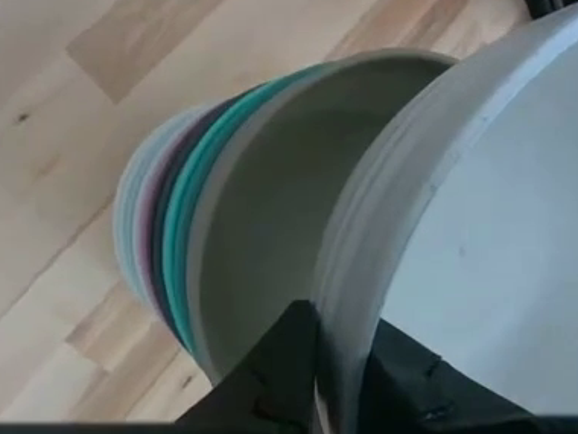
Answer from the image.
Relative to the end effector, the white bowl at (577,245) falls on the right.
The along-axis distance from the fingertips to the white bowl at (577,245) works out to 0.038 m.
